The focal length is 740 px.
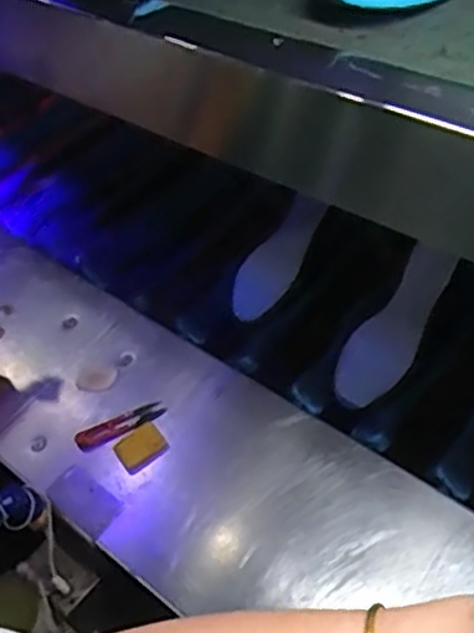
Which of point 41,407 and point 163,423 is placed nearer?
point 163,423

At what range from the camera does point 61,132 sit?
4.776 feet

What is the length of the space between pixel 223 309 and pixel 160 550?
0.355 metres

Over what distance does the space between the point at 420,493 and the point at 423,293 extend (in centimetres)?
25.2

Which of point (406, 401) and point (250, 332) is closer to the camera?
point (406, 401)

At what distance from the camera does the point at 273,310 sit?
98.1 cm

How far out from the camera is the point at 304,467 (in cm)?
76.9

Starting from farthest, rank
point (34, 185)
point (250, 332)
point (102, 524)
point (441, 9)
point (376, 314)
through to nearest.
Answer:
point (34, 185) → point (250, 332) → point (376, 314) → point (102, 524) → point (441, 9)

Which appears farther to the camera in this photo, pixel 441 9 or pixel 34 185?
pixel 34 185

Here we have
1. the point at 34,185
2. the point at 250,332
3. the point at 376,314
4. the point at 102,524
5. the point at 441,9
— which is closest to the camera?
the point at 441,9

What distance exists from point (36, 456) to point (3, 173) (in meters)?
0.669

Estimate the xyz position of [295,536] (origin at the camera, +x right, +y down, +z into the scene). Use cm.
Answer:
(5.8, 21.6, 72.2)

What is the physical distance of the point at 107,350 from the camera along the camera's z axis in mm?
937

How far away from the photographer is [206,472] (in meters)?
0.801

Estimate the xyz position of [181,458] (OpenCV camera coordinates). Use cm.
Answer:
(-6.0, 15.6, 81.7)

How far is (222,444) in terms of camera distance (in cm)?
81.8

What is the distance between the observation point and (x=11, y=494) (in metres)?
0.728

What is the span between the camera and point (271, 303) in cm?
98.8

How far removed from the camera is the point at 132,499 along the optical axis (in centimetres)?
80.0

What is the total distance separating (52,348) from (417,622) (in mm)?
734

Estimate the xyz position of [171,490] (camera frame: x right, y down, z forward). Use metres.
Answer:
(-0.069, 0.187, 0.797)

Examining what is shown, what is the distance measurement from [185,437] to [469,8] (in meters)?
0.527

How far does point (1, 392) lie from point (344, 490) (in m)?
0.477
